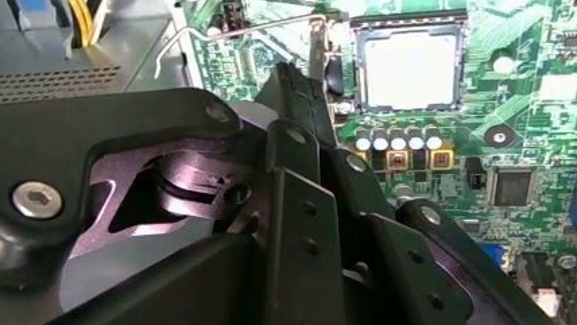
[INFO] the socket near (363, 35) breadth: 0.040 meters
